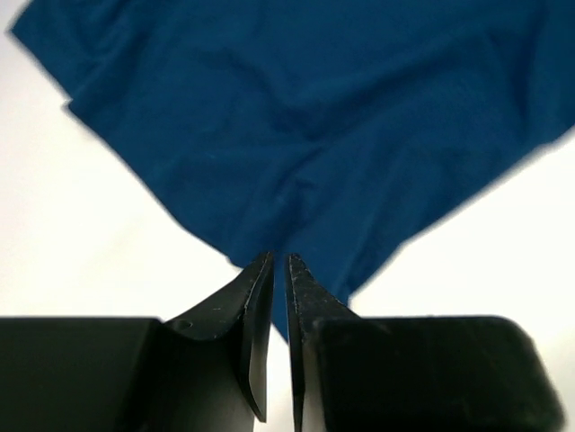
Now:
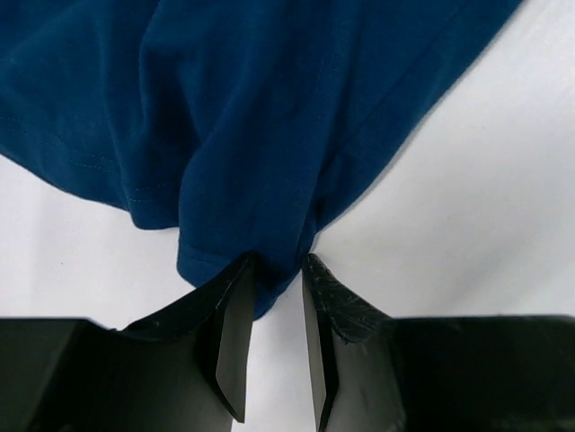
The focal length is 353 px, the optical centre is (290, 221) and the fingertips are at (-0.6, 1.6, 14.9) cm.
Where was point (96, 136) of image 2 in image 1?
[235, 205]
